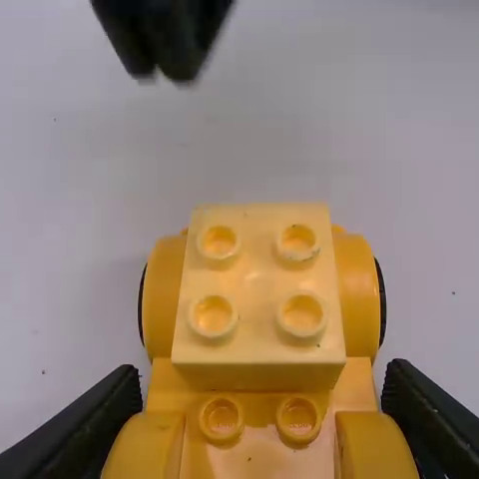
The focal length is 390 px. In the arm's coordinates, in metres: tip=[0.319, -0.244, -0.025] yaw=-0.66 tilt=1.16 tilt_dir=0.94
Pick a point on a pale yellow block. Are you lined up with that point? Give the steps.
Pale yellow block: at (259, 284)
Going straight down, the gripper lands at: (262, 384)
Gap right in the picture ≈ 0.001 m
Gap up in the picture ≈ 0.011 m
Picture right, in the arm's axes = (cos(yaw), sin(yaw)) = (cos(-0.66), sin(-0.66)) = (0.790, -0.613)
Picture up, in the arm's axes = (-sin(yaw), cos(yaw)) = (0.613, 0.790)
Move = gap right × picture right + gap up × picture up = 0.001 × (0.790, -0.613) + 0.011 × (0.613, 0.790) = (0.008, 0.008) m
Goal = tip + move = (0.319, -0.244) + (0.008, 0.008) = (0.327, -0.236) m
Length of the move = √(0.008² + 0.008²) = 0.011 m
Lined up (within 0.02 m)? 0.011 < 0.02, so yes
